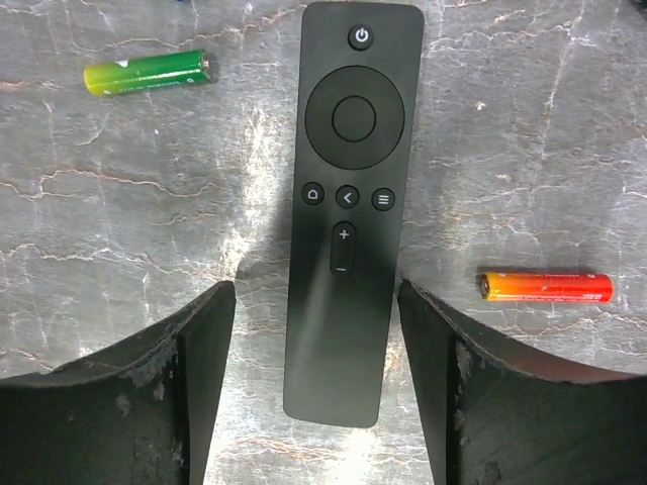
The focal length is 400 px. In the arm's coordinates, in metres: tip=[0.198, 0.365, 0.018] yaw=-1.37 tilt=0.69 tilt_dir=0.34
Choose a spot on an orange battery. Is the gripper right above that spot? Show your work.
Orange battery: at (499, 287)
Spot straight below the gripper: (315, 291)
Gap right in the picture ≈ 0.066 m
Gap up in the picture ≈ 0.004 m
Picture right, in the arm's axes = (cos(yaw), sin(yaw)) = (cos(-1.37), sin(-1.37)) = (0.199, -0.980)
Picture up, in the arm's axes = (-sin(yaw), cos(yaw)) = (0.980, 0.199)
Move = gap right * picture right + gap up * picture up = 0.066 * (0.199, -0.980) + 0.004 * (0.980, 0.199) = (0.017, -0.064) m
New position = tip + move = (0.198, 0.365) + (0.017, -0.064) = (0.215, 0.301) m
Length of the move = sqrt(0.017^2 + (-0.064)^2) = 0.066 m
Lined up (within 0.02 m)? 0.066 >= 0.02, so no
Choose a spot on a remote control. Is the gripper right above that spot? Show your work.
Remote control: at (360, 47)
Spot straight below the gripper: (315, 291)
Gap right in the picture ≈ 0.016 m
Gap up in the picture ≈ 0.083 m
Picture right, in the arm's axes = (cos(yaw), sin(yaw)) = (cos(-1.37), sin(-1.37)) = (0.199, -0.980)
Picture up, in the arm's axes = (-sin(yaw), cos(yaw)) = (0.980, 0.199)
Move = gap right * picture right + gap up * picture up = 0.016 * (0.199, -0.980) + 0.083 * (0.980, 0.199) = (0.085, 0.001) m
New position = tip + move = (0.198, 0.365) + (0.085, 0.001) = (0.283, 0.366) m
Length of the move = sqrt(0.085^2 + 0.001^2) = 0.085 m
Lined up (within 0.02 m)? 0.085 >= 0.02, so no
